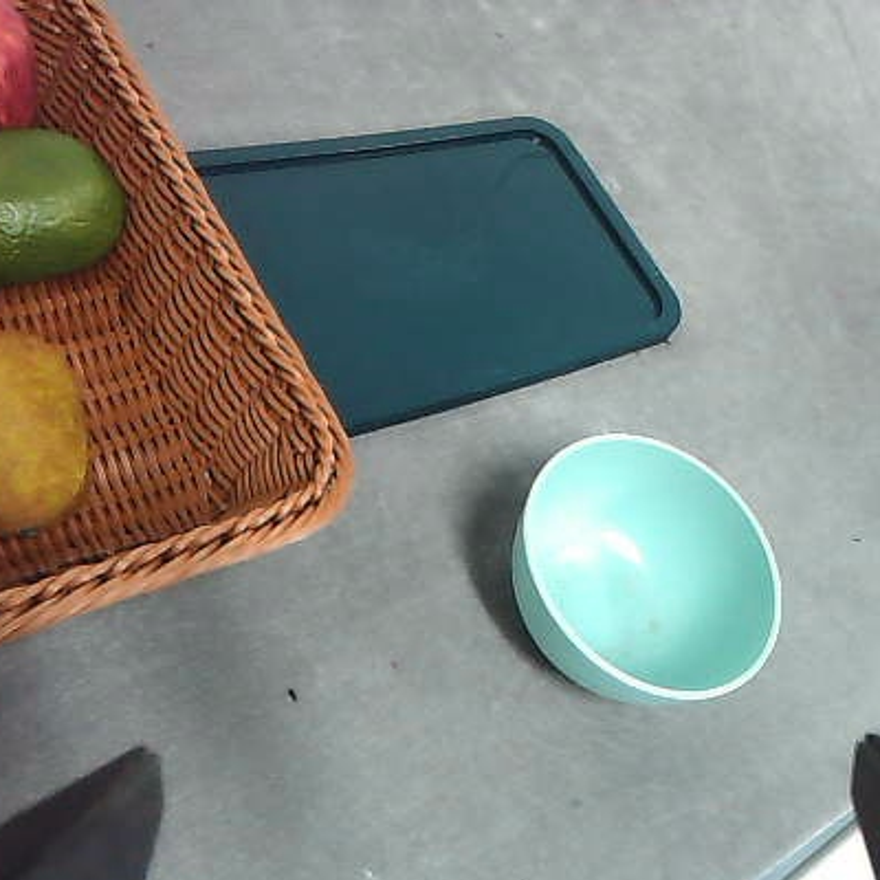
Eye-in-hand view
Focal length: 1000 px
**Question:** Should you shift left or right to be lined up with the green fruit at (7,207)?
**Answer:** The answer is left.

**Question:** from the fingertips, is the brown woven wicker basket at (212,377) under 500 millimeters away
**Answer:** Yes

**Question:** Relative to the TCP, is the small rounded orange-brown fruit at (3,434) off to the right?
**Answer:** No

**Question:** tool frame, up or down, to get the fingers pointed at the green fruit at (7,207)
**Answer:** Move the gripper up.

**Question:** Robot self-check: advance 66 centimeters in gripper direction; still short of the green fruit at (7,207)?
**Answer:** No

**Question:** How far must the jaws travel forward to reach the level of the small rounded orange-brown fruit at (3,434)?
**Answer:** Roughly 20.8 centimeters ahead of the tips.

